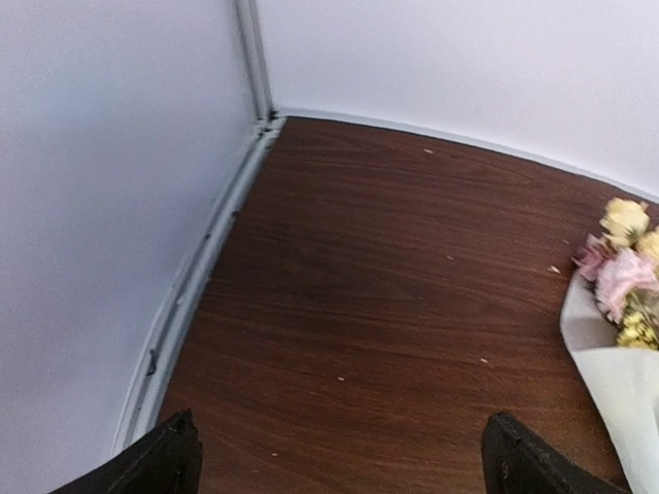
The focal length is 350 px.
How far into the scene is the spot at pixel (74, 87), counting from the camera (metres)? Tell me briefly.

The camera sees the spot at pixel (74, 87) at a depth of 0.182 m.

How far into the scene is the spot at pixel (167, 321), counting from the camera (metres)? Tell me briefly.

The camera sees the spot at pixel (167, 321) at a depth of 0.315 m.

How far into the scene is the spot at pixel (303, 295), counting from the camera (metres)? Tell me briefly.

The camera sees the spot at pixel (303, 295) at a depth of 0.323 m.

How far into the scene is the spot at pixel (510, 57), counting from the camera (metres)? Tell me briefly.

The camera sees the spot at pixel (510, 57) at a depth of 0.341 m.

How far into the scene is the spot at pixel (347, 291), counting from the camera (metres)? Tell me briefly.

The camera sees the spot at pixel (347, 291) at a depth of 0.325 m.

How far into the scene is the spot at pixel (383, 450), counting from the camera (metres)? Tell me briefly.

The camera sees the spot at pixel (383, 450) at a depth of 0.252 m.

